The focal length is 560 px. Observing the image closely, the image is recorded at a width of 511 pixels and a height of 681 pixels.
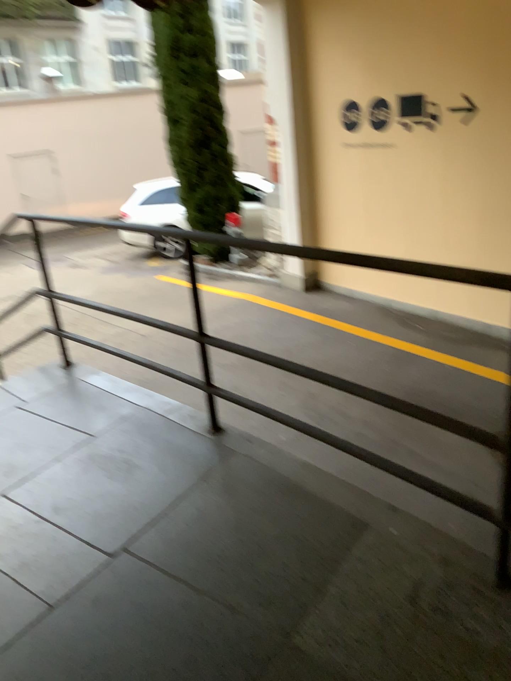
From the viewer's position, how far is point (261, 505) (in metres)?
2.10

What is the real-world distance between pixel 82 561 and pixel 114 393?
1.24 metres

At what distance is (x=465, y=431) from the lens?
150 centimetres

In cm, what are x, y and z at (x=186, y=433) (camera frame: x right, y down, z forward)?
(-31, 46, 260)

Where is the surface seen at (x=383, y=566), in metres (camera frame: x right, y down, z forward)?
(0.40, 0.73, 1.76)

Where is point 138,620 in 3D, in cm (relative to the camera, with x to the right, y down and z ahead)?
(-34, 85, 167)

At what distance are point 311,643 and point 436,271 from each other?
3.48ft

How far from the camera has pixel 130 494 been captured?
87.7 inches

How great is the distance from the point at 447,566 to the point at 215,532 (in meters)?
0.77

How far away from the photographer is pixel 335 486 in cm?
220

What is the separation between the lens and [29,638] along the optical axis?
1.65m

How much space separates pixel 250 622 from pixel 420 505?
1795 millimetres

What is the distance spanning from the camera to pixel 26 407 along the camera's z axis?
2998 mm

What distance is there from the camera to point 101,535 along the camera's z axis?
2029 millimetres

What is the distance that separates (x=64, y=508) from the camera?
7.18 feet

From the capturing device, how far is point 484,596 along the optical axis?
162 cm

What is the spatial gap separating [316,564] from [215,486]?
567mm
